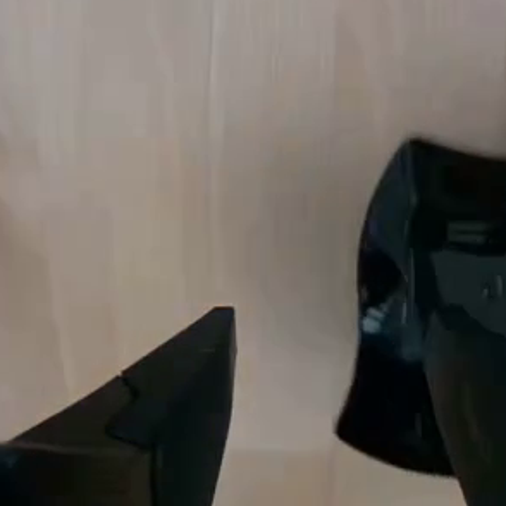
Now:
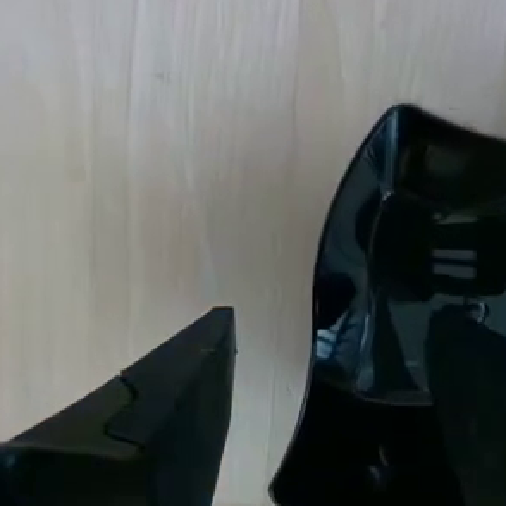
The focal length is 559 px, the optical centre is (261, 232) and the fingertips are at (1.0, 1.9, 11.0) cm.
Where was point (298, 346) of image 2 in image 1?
[348, 323]
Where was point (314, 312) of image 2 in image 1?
[360, 295]
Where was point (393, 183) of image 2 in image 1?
[416, 195]
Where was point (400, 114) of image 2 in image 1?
[414, 146]
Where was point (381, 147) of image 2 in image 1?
[404, 169]
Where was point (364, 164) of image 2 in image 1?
[392, 181]
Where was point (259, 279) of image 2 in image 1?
[315, 267]
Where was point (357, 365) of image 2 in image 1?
[400, 337]
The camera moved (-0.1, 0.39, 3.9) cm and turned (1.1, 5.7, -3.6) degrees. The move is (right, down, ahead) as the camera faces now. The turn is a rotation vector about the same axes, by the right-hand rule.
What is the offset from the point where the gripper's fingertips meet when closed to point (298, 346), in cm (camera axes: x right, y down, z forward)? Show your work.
In image 1: (348, 323)
Lens distortion: small, but the shift is too small to rely on once the turn is undone
Estimated depth ≈ 15.1 cm
Right of the camera = (x - centre x) * depth / focal length = (298 - 261) * 15.1 / 559 = 1.0 cm
Down from the camera = (y - centre y) * depth / focal length = (346 - 232) * 15.1 / 559 = 3.1 cm
Offset = (right, down, depth) - fingertips = (1.0, 3.1, 15.1) - (1.0, 1.9, 11.0) = (0.0, 1.2, 4.1) cm
Between the fingers? no
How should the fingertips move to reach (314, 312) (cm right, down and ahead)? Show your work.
In image 1: (360, 295)
Lens distortion: small
With the camera's turn undone = (360, 295) rotated by (-1.1, -5.7, 3.6) degrees = (299, 309)
Disparity in x = 299 - 314 = -15 px
Pixels from centre = 299 - 261 = 38 px
Depth = (focal length * move right - pixels from centre * move ahead) / disparity = (559 * (-0.1) - 38 * 3.9) / (-15) = (-55.9 - 148.2) / (-15) = -204.1 / (-15) = 13.6 cm
Right of the camera = (x - centre x) * depth / focal length = (314 - 261) * 13.6 / 559 = 1.3 cm
Down from the camera = (y - centre y) * depth / focal length = (312 - 232) * 13.6 / 559 = 1.9 cm
Offset = (right, down, depth) - fingertips = (1.3, 1.9, 13.6) - (1.0, 1.9, 11.0) = (0.3, 0.0, 2.6) cm
Between the fingers? no
